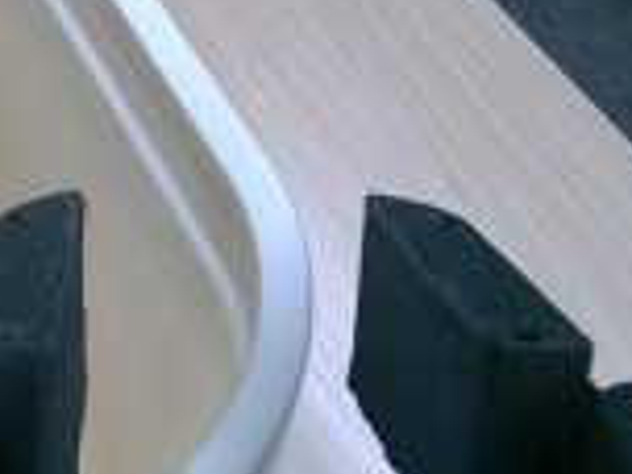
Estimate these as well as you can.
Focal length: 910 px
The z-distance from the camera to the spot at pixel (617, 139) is 56 cm.
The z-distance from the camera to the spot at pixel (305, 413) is 42 cm.
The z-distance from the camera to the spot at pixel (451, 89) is 56 cm.
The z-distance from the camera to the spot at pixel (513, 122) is 55 cm.
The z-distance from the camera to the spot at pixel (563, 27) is 158 cm.
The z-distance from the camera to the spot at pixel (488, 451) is 8 cm.
